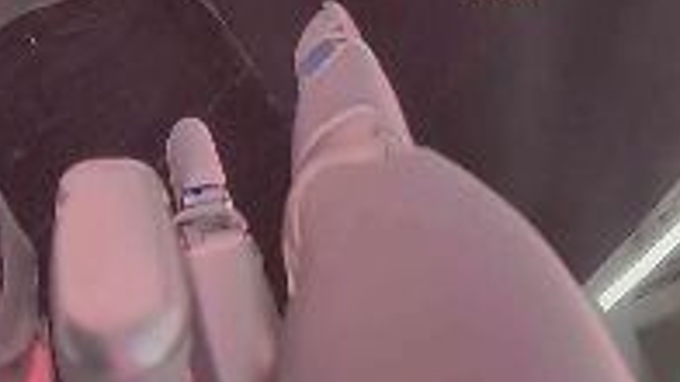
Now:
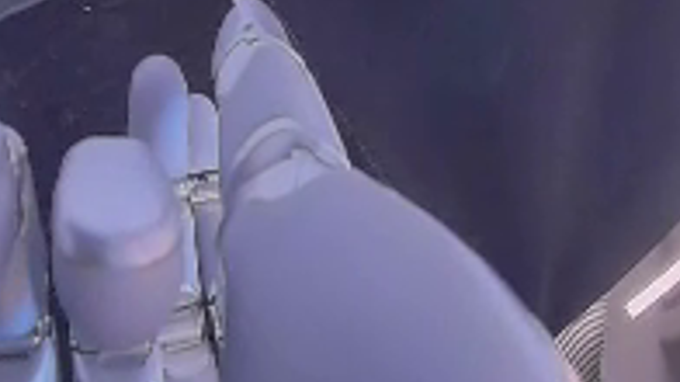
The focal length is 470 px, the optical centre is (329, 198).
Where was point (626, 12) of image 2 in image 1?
[582, 10]
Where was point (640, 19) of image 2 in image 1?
[596, 16]
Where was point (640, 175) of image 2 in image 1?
[603, 172]
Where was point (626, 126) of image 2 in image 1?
[586, 125]
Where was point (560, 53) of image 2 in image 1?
[516, 56]
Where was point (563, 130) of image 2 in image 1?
[523, 132]
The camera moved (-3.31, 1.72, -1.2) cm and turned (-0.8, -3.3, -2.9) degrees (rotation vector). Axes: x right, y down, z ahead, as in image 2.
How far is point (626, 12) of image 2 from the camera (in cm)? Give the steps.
In image 1: (582, 10)
Lens distortion: too large to triangulate
Estimated depth: about 86.9 cm
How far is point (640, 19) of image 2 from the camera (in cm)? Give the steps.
In image 1: (596, 16)
Lens distortion: too large to triangulate
Estimated depth: about 86.6 cm
